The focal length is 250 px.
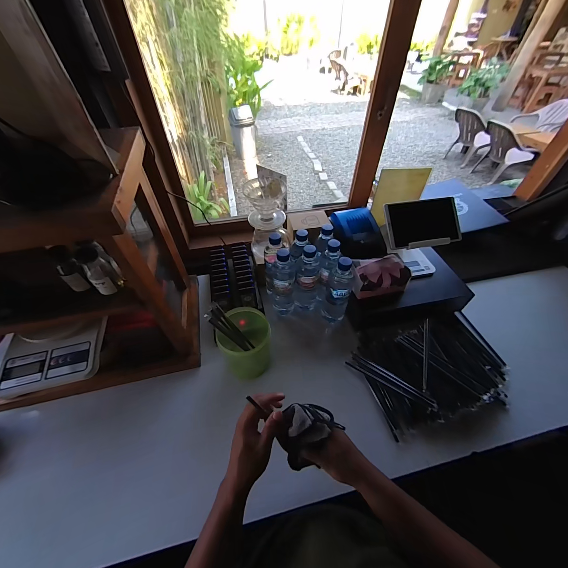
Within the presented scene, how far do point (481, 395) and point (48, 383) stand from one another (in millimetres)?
847

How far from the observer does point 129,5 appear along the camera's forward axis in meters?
1.72

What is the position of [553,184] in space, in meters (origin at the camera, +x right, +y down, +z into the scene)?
(1.034, -0.382, 0.960)

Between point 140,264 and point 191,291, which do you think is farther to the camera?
point 191,291

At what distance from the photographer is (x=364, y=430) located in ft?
1.82

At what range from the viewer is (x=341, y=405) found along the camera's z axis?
1.929 feet

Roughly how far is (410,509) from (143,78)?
0.96 metres

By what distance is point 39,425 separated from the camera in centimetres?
54.6

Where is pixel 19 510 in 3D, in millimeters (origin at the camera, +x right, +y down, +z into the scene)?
(-501, 429, 474)

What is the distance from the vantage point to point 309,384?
619 millimetres

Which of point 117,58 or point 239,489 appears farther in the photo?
point 117,58

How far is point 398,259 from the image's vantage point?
0.66 metres

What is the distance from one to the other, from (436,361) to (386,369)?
11.7 cm

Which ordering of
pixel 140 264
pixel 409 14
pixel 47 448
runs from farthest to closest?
pixel 409 14, pixel 47 448, pixel 140 264

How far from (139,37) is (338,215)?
233.9 centimetres

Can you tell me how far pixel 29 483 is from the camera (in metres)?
0.50

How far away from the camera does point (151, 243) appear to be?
55.8cm

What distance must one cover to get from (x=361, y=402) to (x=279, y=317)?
0.30 meters

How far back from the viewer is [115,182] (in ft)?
1.15

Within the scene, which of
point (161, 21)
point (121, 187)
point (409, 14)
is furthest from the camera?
point (161, 21)

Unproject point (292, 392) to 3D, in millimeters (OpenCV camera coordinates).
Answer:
(21, 263, 607)

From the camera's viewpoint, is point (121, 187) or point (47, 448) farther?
point (47, 448)

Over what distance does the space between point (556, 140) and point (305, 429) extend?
52.28 inches
